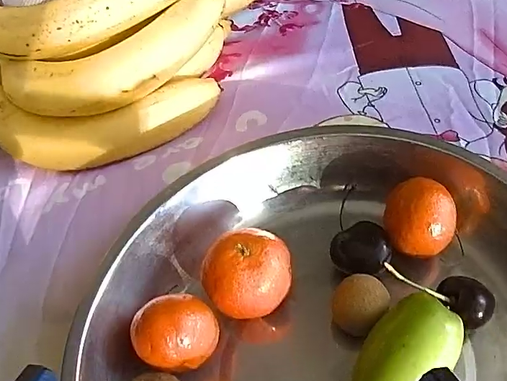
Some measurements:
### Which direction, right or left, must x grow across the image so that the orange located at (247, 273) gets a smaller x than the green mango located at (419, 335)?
right

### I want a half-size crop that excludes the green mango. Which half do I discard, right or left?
right

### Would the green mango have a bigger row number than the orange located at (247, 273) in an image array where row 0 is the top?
yes

